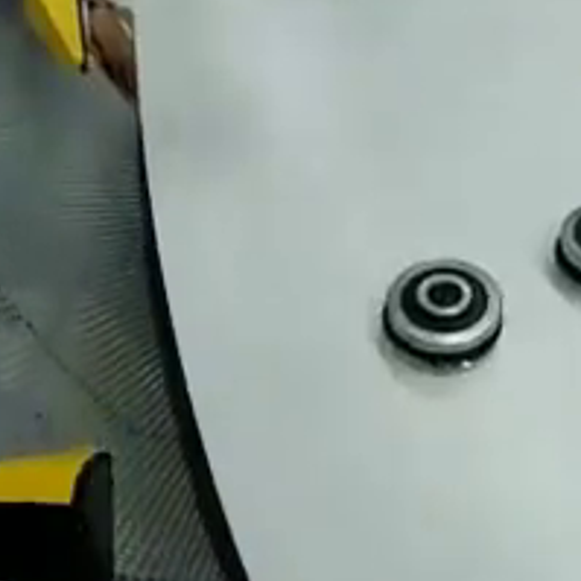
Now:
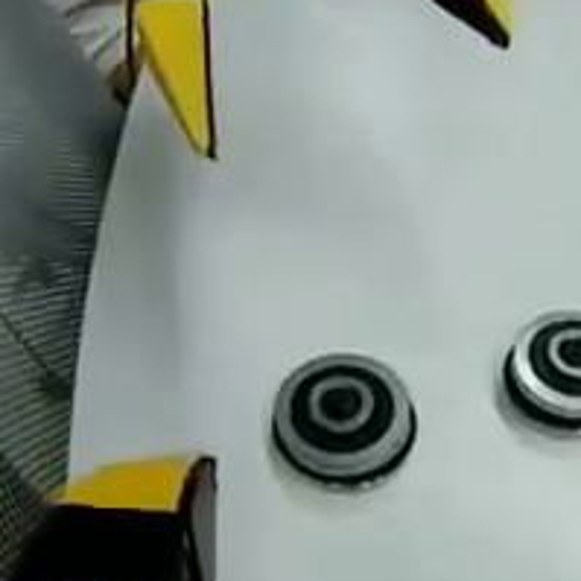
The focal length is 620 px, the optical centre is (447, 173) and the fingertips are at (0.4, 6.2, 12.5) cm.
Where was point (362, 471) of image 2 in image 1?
[471, 347]
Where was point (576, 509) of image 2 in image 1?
out of view
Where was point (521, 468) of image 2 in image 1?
out of view
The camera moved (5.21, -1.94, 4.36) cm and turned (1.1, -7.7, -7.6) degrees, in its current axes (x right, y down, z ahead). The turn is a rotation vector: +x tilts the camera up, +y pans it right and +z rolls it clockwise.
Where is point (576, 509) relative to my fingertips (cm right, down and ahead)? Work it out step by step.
Same point in image 1: out of view, so can't triangulate
Estimated depth ≈ 16.3 cm
Right of the camera ≈ 3.9 cm
Down from the camera ≈ 10.1 cm
From the fingertips = (right, down, depth) - fingertips = (3.9, 10.1, 16.3) - (0.4, 6.2, 12.5) = (3.5, 3.9, 3.8) cm
Between the fingers? no
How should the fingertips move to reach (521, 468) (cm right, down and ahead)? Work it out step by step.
Same point in image 1: out of view, so can't triangulate
Estimated depth ≈ 17.5 cm
Right of the camera ≈ 2.3 cm
Down from the camera ≈ 9.1 cm
From the fingertips = (right, down, depth) - fingertips = (2.3, 9.1, 17.5) - (0.4, 6.2, 12.5) = (1.9, 2.9, 5.0) cm
Between the fingers? no
